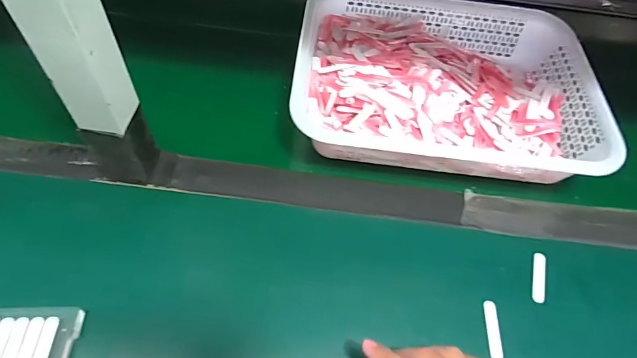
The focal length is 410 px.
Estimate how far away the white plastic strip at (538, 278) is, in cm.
42.4
